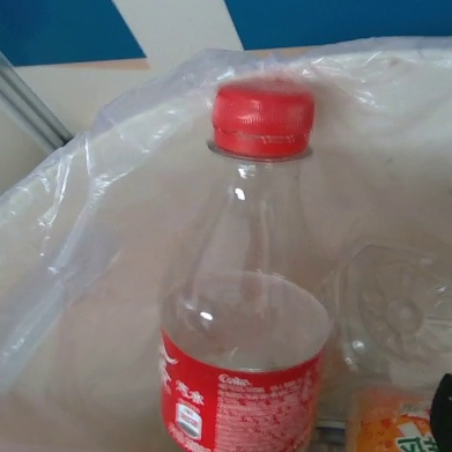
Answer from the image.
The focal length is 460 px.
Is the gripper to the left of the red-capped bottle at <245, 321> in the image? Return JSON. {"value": true}
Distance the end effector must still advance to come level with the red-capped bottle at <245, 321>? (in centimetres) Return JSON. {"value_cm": 5.8}
